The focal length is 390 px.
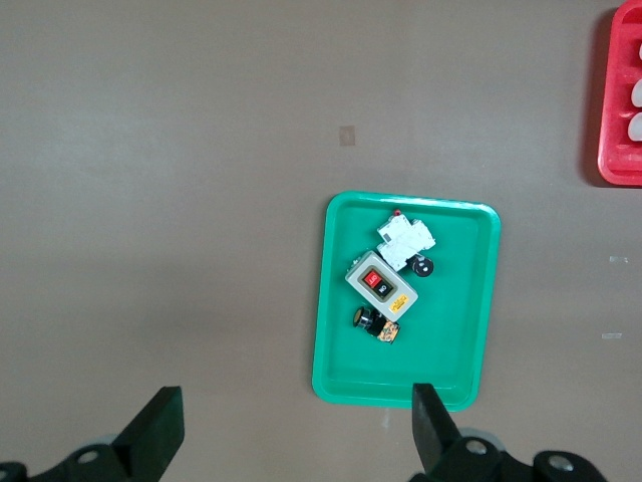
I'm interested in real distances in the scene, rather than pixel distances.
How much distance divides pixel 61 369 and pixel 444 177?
2.257 ft

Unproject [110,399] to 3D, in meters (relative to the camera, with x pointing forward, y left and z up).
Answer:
(0.636, 0.352, -0.254)

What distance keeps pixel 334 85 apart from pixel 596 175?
430mm

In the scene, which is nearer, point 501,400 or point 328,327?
point 328,327

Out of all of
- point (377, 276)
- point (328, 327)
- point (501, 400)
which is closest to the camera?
point (377, 276)

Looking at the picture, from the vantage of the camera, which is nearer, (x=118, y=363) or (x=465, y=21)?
(x=465, y=21)

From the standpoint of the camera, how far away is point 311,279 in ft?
2.02

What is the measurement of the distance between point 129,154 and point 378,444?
0.61 metres

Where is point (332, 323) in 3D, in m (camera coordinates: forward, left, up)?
(0.618, -0.013, -0.125)

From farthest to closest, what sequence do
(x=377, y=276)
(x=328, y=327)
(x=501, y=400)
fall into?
1. (x=501, y=400)
2. (x=328, y=327)
3. (x=377, y=276)

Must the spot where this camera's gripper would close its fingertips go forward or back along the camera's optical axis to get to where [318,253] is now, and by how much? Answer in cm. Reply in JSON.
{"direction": "forward", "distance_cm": 44.6}

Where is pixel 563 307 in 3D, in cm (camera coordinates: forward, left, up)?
(62.6, -38.8, -10.1)

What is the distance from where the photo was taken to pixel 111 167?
0.59 metres

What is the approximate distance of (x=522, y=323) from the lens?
62.8cm

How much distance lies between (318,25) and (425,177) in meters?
0.28

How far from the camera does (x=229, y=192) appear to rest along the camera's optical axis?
59.8 cm

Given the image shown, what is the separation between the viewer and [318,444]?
64.9 centimetres

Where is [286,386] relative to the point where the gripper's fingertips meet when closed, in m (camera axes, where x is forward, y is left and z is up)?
(0.471, 0.052, -0.168)

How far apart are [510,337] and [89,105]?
2.464ft

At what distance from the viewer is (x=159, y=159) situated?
23.28 inches

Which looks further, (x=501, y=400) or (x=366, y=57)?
(x=501, y=400)

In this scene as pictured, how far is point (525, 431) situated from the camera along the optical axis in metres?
0.65

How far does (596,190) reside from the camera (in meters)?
0.60

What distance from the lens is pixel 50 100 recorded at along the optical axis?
58.0cm

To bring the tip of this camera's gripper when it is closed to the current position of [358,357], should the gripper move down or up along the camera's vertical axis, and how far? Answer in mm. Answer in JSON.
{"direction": "down", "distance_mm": 120}

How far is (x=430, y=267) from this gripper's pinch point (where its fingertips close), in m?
0.43

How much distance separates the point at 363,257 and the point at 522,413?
1.262 ft
